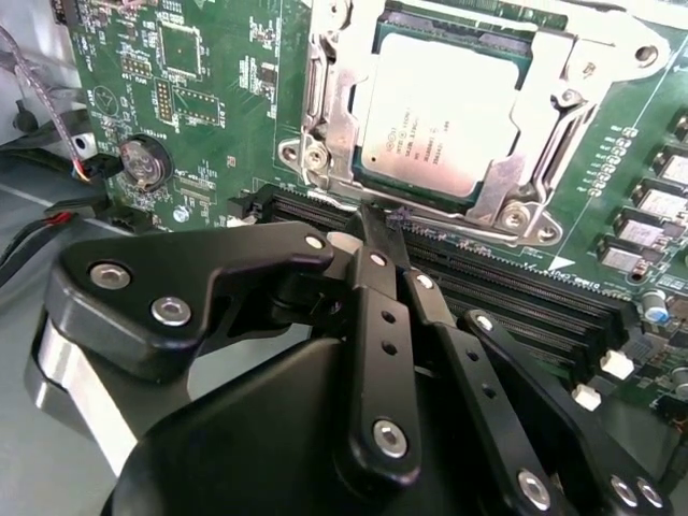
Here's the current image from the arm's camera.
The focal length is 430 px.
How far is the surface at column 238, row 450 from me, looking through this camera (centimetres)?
Approx. 5.9 centimetres
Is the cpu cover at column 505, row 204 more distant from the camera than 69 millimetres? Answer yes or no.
Yes
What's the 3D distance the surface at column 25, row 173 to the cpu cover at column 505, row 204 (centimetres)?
Approx. 24.7 centimetres
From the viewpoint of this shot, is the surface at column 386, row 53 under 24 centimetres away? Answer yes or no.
Yes
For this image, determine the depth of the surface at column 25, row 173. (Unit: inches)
Approx. 9.1 inches
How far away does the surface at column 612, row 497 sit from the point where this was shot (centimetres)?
Approx. 7.3 centimetres
